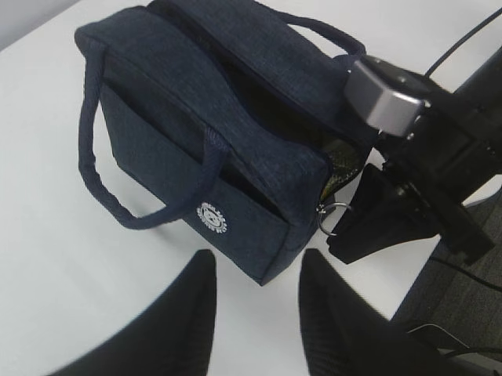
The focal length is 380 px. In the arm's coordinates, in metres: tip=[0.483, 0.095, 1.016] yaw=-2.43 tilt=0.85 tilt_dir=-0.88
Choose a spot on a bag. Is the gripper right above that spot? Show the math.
Bag: at (230, 121)
Going straight down, the gripper lands at: (246, 346)
Gap right in the image ≈ -0.014 m
Gap up in the image ≈ 0.114 m
Image right, in the arm's axes = (cos(yaw), sin(yaw)) = (cos(-2.43), sin(-2.43)) = (-0.757, -0.653)
Image up, in the arm's axes = (-sin(yaw), cos(yaw)) = (0.653, -0.757)
Move = gap right · image right + gap up · image up = -0.014 · (-0.757, -0.653) + 0.114 · (0.653, -0.757) = (0.085, -0.077) m
Goal = tip + move = (0.483, 0.095) + (0.085, -0.077) = (0.568, 0.018) m
Distance to move = √(0.085² + (-0.077)²) = 0.115 m
Lined up (within 0.02 m)? 0.115 ≥ 0.02, so no
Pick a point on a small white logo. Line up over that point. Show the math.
Small white logo: at (209, 215)
Going straight down, the gripper lands at: (246, 346)
Gap right in the image ≈ -0.030 m
Gap up in the image ≈ 0.083 m
Image right, in the arm's axes = (cos(yaw), sin(yaw)) = (cos(-2.43), sin(-2.43)) = (-0.757, -0.653)
Image up, in the arm's axes = (-sin(yaw), cos(yaw)) = (0.653, -0.757)
Move = gap right · image right + gap up · image up = -0.030 · (-0.757, -0.653) + 0.083 · (0.653, -0.757) = (0.077, -0.043) m
Goal = tip + move = (0.483, 0.095) + (0.077, -0.043) = (0.560, 0.052) m
Distance to move = √(0.077² + (-0.043)²) = 0.088 m
Already lined up (within 0.02 m)? 0.088 ≥ 0.02, so no
